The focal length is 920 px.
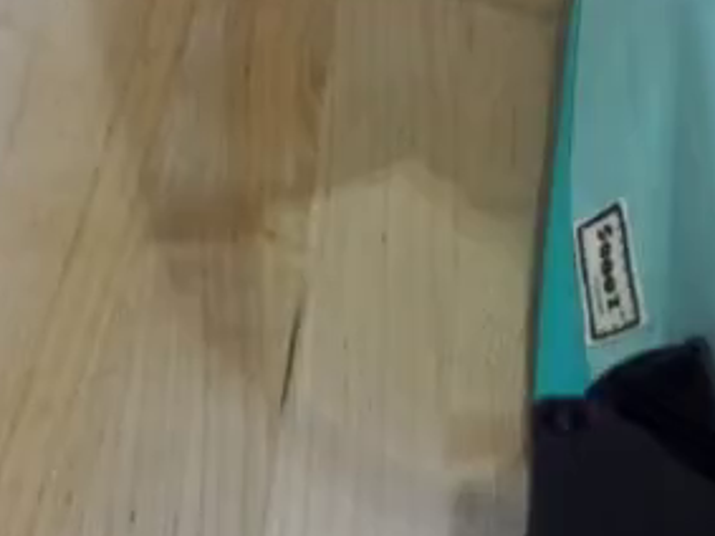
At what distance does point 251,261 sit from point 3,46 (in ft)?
0.362

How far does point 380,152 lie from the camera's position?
0.292 meters

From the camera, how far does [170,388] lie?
0.262m

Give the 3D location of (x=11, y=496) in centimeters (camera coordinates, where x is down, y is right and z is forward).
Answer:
(5.8, -8.6, 25.1)

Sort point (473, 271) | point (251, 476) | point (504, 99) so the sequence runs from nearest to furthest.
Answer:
1. point (251, 476)
2. point (473, 271)
3. point (504, 99)

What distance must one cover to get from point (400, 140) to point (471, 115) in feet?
0.082

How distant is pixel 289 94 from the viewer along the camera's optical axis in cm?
30.3

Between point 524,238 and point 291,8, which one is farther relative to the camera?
point 291,8

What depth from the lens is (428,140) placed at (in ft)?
0.963

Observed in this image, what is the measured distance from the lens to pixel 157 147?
296 millimetres

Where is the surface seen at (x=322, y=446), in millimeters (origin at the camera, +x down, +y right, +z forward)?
(48, -9, 252)

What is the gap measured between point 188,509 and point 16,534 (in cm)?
4.1

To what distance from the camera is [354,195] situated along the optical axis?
0.937 ft

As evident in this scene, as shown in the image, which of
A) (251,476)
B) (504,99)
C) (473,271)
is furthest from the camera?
(504,99)

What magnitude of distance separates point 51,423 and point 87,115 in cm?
9.7

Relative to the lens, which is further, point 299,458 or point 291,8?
point 291,8

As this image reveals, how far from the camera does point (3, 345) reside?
0.270 m

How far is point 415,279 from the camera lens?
10.73 inches

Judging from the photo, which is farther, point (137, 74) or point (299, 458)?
point (137, 74)

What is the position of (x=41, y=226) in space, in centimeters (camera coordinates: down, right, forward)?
(-1.2, -8.9, 28.5)

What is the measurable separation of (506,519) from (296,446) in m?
0.060

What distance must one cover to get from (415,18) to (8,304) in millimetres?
154

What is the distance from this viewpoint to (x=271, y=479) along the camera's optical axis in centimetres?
24.9
